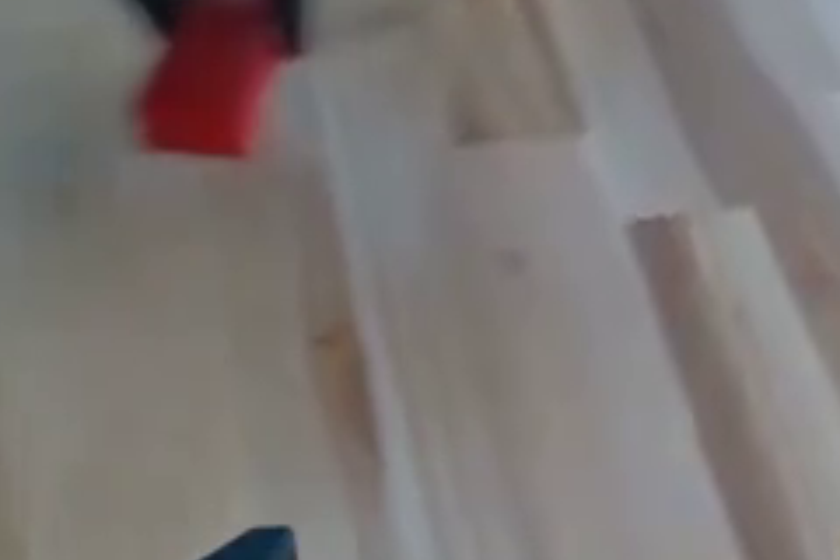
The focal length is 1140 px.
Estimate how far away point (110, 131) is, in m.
0.366
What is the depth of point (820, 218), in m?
0.368
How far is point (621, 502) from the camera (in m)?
0.306
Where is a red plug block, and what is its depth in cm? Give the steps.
Pixel: (208, 89)
Opposite edges: (166, 56), (268, 90)
Apparent span = √((268 − 166)² + (90 − 56)²) = 108 px
Physical span ≈ 3.1 cm
Distance = focal length × physical span / apparent span = 1140 × 3.1 / 108 = 32.7 cm
